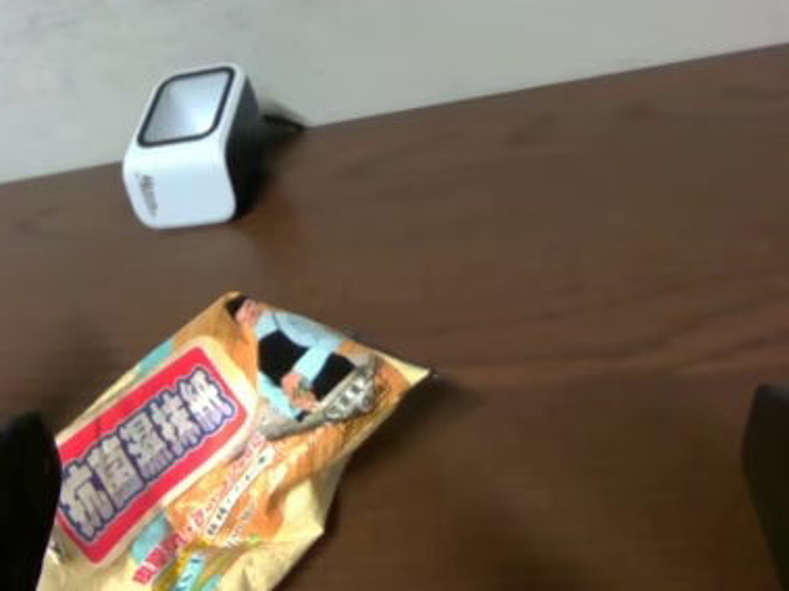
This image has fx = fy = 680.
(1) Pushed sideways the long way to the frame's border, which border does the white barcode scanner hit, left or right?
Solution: right
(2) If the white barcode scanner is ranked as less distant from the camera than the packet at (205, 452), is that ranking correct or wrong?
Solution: wrong
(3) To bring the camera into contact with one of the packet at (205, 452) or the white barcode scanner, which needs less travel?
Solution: the packet
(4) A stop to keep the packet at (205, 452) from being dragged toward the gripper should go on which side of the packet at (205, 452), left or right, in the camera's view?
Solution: right
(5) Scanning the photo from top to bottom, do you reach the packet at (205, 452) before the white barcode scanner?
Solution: no
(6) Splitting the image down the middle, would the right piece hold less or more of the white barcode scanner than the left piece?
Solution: less
